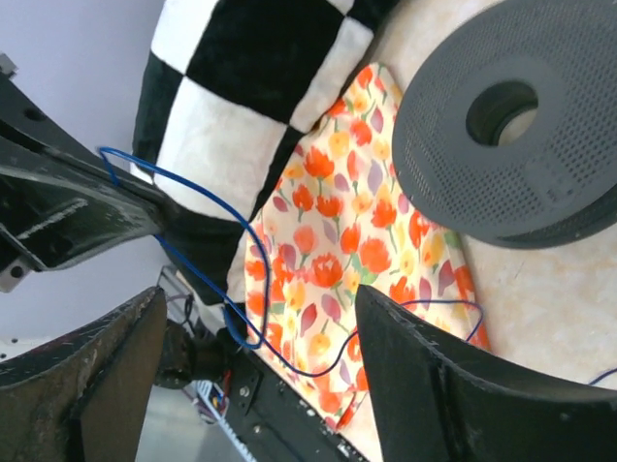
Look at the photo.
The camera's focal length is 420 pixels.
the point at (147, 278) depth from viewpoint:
865 millimetres
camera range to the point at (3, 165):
160 millimetres
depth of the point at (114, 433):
77 millimetres
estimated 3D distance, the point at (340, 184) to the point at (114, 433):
469 millimetres
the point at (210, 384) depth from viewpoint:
665 millimetres
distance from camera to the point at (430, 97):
393 millimetres
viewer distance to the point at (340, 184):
530 millimetres
